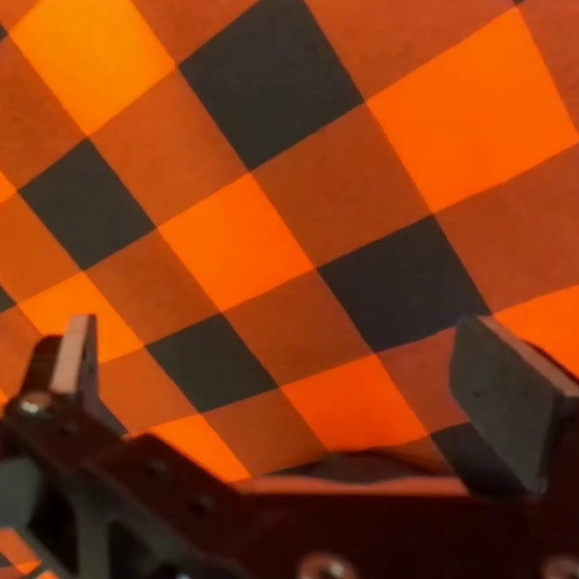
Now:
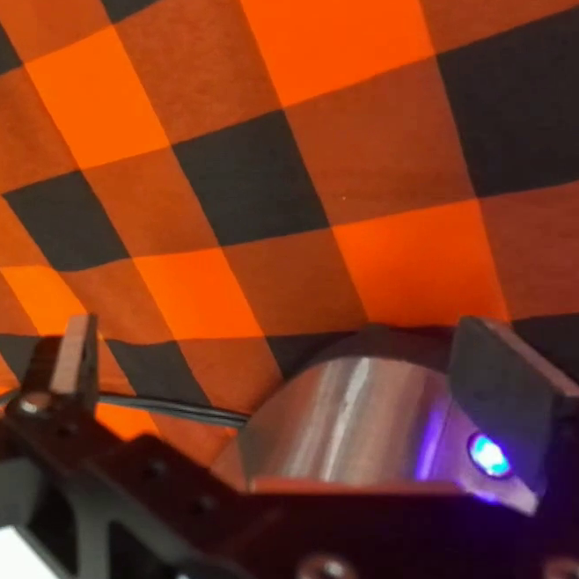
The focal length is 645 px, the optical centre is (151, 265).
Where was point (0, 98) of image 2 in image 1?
[1, 330]
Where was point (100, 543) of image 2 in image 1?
on the gripper
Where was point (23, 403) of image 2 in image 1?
on the gripper
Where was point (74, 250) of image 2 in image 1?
hidden
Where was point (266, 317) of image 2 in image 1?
[248, 461]
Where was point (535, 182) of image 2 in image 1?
[409, 338]
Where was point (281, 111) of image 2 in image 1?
[220, 314]
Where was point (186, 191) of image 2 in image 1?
[163, 377]
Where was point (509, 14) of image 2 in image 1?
[354, 241]
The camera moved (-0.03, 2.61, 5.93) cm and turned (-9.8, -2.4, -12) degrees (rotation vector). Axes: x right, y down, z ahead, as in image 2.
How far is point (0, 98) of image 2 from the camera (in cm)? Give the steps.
Match in image 1: (1, 330)
Lens distortion: small
With the camera's turn undone = (1, 330) rotated by (9.8, 2.4, 12) degrees = (30, 191)
Disparity in y = 191 - 98 = 93 px
Pixels from centre = 191 - 265 = -74 px
Depth = (focal length · move down - pixels from centre · move ahead) / disparity = (645 · 2.61 - (-74) · 5.93) / 93 = (1683.45 - (-438.82)) / 93 = 2122.27 / 93 = 22.8 cm
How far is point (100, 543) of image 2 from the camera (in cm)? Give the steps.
Match in image 1: it moves with the camera, so can't triangulate
Estimated depth ≈ 9.6 cm
